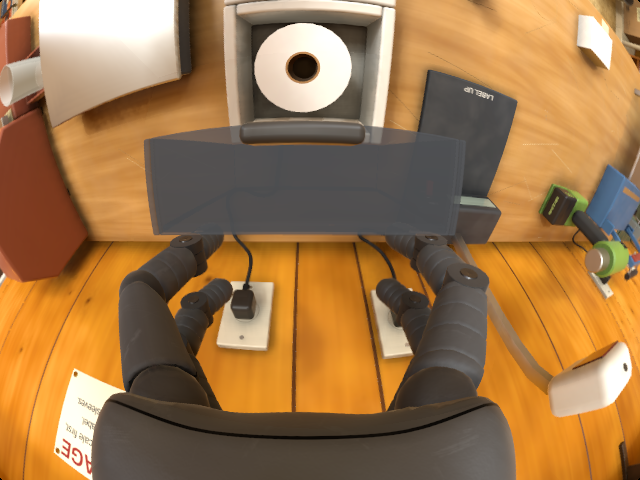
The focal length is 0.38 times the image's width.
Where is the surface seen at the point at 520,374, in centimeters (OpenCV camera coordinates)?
(29.0, 19.5, 22.2)

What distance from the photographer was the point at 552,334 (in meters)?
0.259

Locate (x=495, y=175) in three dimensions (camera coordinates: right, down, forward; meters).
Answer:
(0.296, -0.109, 0.320)

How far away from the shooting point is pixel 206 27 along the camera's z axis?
0.179m

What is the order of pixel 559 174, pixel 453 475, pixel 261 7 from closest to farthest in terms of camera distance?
pixel 453 475
pixel 261 7
pixel 559 174

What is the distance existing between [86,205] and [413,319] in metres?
0.567

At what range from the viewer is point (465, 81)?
8.66 inches

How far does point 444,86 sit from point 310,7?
18.9 centimetres

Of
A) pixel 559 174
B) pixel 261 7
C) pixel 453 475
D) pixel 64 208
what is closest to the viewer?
pixel 453 475

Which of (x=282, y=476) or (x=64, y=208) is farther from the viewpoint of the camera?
(x=64, y=208)

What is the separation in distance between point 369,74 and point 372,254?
0.936 ft

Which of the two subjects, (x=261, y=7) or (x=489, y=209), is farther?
(x=489, y=209)

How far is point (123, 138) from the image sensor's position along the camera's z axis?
0.829 feet

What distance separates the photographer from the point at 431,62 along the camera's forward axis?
8.53 inches

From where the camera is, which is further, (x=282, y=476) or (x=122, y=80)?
(x=122, y=80)

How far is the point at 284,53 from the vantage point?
158 millimetres

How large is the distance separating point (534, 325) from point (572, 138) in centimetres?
37.1

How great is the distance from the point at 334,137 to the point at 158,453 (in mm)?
90

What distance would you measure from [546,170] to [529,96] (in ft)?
0.545

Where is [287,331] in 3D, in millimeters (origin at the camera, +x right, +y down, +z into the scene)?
(-42, 118, 293)

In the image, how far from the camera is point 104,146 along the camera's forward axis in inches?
9.95

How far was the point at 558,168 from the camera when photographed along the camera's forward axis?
29.8cm

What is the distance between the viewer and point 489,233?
0.325 meters
